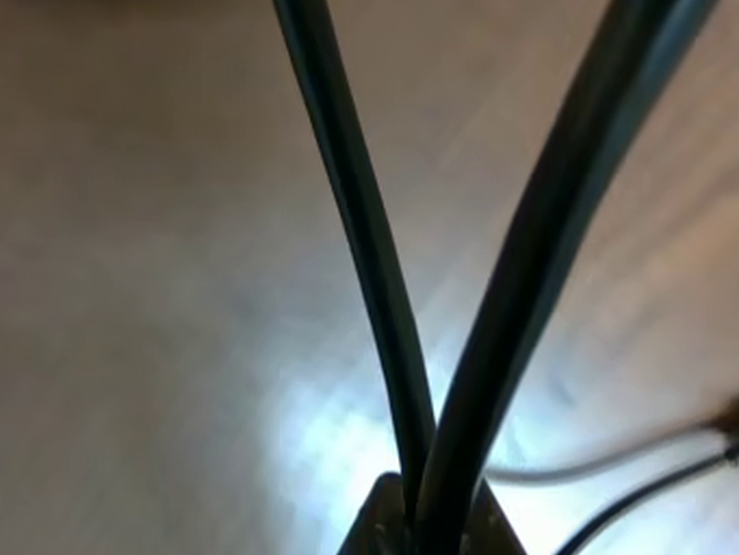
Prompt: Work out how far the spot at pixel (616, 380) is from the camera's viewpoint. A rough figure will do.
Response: ~8 inches

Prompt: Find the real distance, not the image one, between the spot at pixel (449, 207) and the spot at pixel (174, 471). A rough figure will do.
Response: ~4 inches

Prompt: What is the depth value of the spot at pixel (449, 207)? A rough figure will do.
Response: ~7 inches

